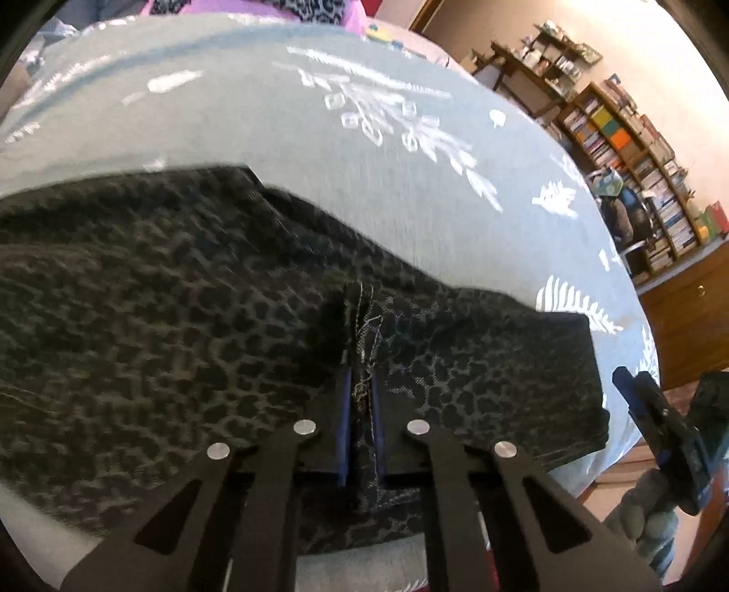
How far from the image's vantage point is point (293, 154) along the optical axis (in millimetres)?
218

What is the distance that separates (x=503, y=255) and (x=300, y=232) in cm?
22.9

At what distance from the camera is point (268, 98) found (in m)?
0.239

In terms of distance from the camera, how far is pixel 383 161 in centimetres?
26.3

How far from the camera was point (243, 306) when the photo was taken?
0.129 metres

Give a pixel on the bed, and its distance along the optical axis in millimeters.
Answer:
[283,150], 214 millimeters

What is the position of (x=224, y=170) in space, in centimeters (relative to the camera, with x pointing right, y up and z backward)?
(-8.4, 8.1, -14.5)

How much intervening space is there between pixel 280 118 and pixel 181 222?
16.9cm

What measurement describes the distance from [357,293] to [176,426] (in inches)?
4.56

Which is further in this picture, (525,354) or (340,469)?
(525,354)

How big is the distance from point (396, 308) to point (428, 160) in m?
0.239

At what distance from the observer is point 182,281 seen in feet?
0.385

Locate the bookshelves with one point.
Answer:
[638, 150]

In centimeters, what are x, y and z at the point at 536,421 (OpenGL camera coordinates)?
(12.8, -8.8, -16.1)

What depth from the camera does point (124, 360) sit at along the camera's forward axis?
0.313 feet

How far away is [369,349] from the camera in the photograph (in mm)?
137

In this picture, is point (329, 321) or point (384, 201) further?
point (384, 201)

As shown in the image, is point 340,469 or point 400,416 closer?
point 340,469

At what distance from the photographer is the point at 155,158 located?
159 mm
